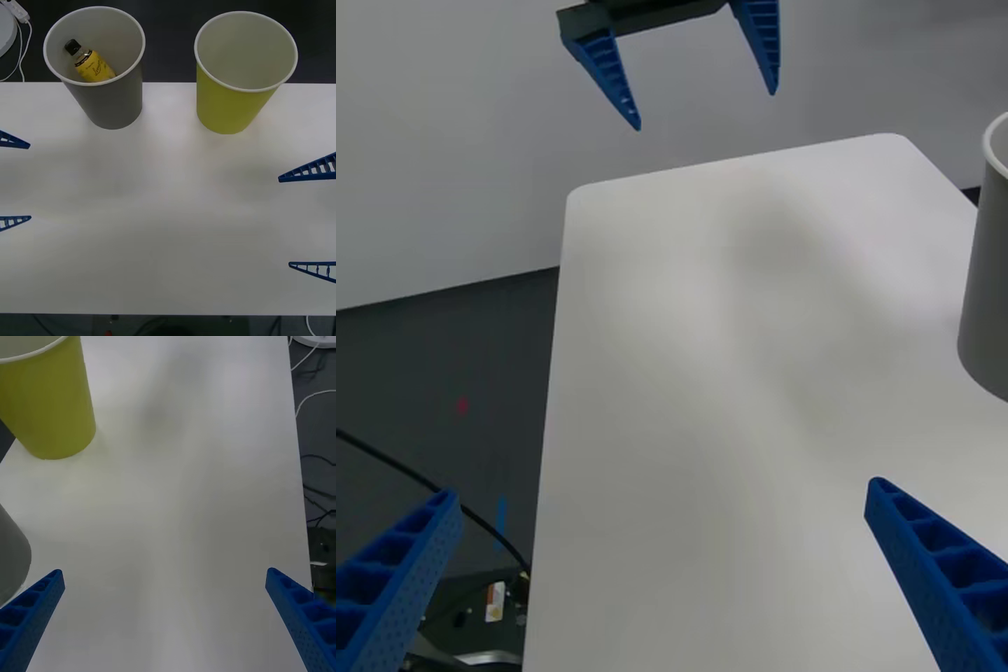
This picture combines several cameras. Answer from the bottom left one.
What's the camera depth reading for the green bin at (48, 392)? Tell me briefly. Answer: 0.420 m, roughly.
What's the camera depth reading for point (298, 451)? Tell me briefly. Answer: 0.566 m, roughly.
What's the camera depth reading for point (54, 350)? Tell me briefly. Answer: 0.375 m, roughly.
What's the camera depth reading for point (81, 486)? Tell me briefly. Answer: 0.525 m, roughly.
What's the camera depth reading for point (86, 555)? Tell me briefly. Answer: 0.454 m, roughly.
What's the camera depth reading for point (314, 495)? Tell me briefly. Answer: 1.363 m, roughly.
